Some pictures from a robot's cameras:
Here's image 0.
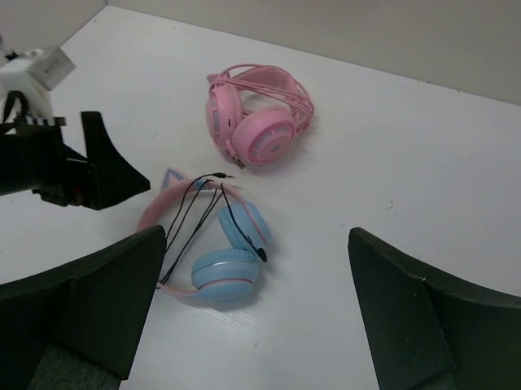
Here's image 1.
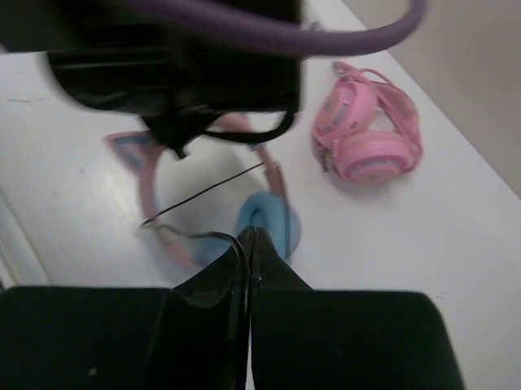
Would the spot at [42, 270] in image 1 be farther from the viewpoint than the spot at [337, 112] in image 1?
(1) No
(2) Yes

(1) No

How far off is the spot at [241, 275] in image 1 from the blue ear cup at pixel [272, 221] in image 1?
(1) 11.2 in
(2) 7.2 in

(1) 11.2 in

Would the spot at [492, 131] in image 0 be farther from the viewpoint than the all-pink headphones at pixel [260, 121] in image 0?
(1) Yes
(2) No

(1) Yes

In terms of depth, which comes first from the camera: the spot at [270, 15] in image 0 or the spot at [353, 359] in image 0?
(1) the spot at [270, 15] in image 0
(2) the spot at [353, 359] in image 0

(2) the spot at [353, 359] in image 0

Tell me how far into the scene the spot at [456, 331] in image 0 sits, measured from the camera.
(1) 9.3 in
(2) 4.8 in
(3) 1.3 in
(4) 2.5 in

(4) 2.5 in

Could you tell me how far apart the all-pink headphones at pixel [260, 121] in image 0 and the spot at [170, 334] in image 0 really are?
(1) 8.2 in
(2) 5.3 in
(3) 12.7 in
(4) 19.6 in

(3) 12.7 in

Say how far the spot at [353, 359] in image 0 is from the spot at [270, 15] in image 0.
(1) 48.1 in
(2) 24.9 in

(2) 24.9 in

